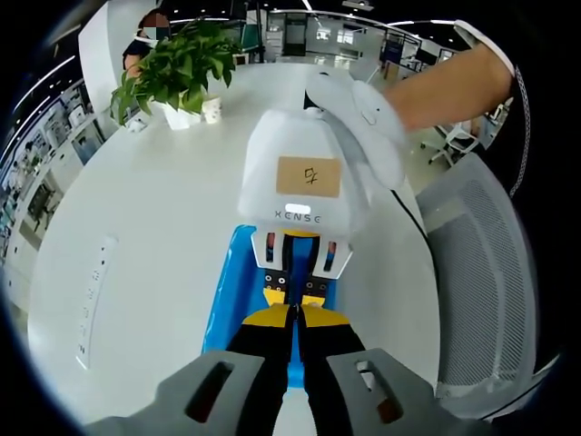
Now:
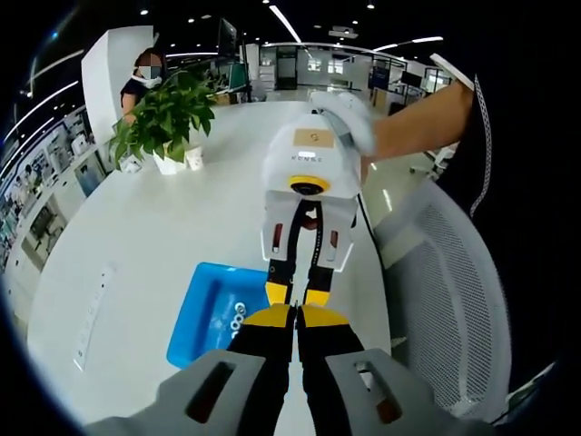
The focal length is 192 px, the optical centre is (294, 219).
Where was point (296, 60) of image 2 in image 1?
[305, 27]
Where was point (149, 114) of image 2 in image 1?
[161, 62]
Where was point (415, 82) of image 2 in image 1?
[429, 60]
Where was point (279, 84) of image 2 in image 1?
[286, 50]
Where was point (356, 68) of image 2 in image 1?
[367, 40]
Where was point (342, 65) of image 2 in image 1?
[353, 36]
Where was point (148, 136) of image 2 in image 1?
[160, 85]
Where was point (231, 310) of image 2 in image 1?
hidden
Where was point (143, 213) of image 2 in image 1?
[151, 171]
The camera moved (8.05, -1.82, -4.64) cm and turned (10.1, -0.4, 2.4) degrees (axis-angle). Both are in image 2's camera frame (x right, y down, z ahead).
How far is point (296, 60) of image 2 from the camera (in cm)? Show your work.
Same point in image 1: (305, 27)
Lens distortion: too large to triangulate
Depth ≈ 403.8 cm
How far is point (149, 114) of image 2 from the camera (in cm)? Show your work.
Same point in image 1: (161, 62)
Lens distortion: too large to triangulate
Depth ≈ 37.1 cm
